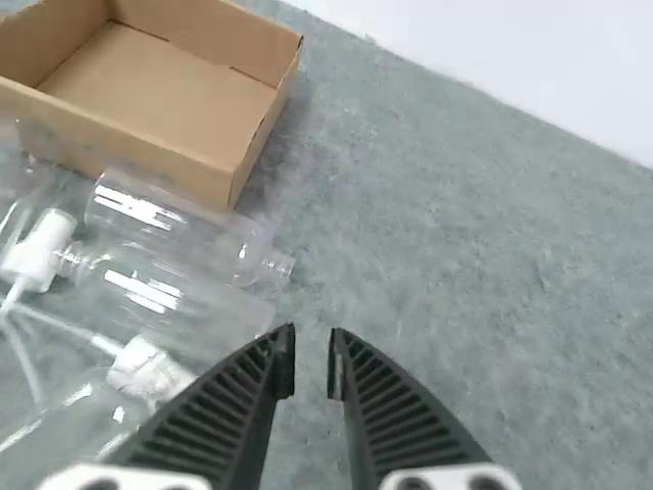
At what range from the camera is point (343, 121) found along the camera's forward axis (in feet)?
1.280

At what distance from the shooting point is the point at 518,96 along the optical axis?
48.1 cm

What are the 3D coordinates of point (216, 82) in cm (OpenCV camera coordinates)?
(-9.5, -12.9, 36.5)

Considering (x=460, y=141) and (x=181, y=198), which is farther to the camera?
(x=460, y=141)

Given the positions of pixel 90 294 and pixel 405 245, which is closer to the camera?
pixel 90 294

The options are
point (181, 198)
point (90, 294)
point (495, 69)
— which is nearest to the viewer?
point (90, 294)

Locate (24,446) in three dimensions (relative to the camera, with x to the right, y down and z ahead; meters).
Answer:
(-0.139, 0.090, 0.204)

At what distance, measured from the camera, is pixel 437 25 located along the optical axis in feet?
1.465

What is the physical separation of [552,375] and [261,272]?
0.207 meters

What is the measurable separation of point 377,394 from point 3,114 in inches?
10.76

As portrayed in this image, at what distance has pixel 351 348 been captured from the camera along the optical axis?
11.7 centimetres

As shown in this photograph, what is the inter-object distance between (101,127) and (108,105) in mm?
84

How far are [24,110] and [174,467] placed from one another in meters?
0.250

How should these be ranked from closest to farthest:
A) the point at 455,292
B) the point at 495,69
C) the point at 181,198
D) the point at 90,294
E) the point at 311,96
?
the point at 90,294, the point at 181,198, the point at 455,292, the point at 311,96, the point at 495,69

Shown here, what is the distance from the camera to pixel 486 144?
0.435 m

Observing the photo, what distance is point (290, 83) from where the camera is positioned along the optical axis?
1.193ft

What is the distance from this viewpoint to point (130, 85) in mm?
336

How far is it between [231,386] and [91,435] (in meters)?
0.155

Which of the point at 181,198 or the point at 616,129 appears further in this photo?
the point at 616,129

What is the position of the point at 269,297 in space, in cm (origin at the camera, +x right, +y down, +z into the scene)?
(-4.0, 3.2, 27.8)

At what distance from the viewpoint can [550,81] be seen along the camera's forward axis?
18.16 inches

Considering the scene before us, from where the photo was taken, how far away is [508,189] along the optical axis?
1.338ft

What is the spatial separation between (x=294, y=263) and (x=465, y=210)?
159mm
